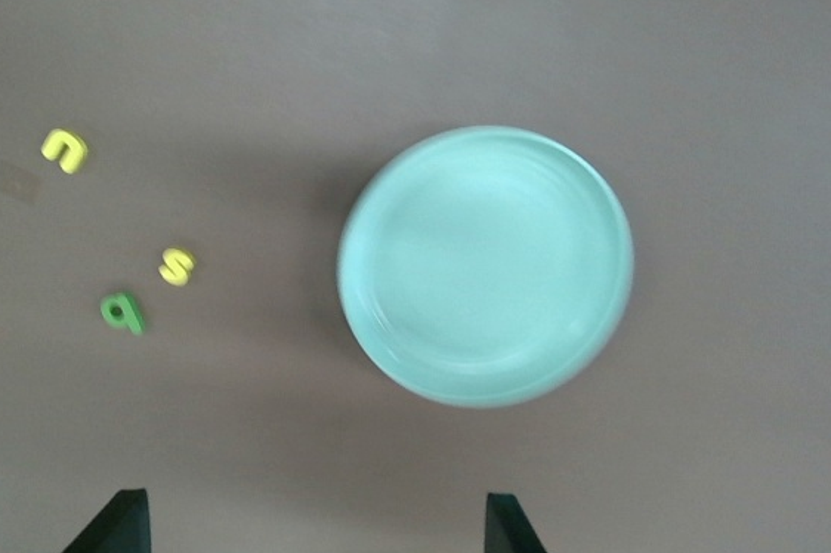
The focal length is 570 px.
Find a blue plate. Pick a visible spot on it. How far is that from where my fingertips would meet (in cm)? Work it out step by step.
Where the fingertips would meet: pixel (323, 507), depth ≈ 16.4 cm
Blue plate: pixel (487, 252), depth ≈ 40.9 cm
Ahead = object depth - fingertip depth = 40.9 - 16.4 = 24.5 cm
Right of the fingertips ≈ 10.1 cm
Down from the fingertips ≈ -9.4 cm
Distance = √(ahead² + right² + down²) = √(24.5² + 10.1² + (-9.4)²) = 28.1 cm
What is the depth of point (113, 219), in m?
0.411
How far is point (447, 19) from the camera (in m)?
0.362
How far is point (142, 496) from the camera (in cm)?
14.3
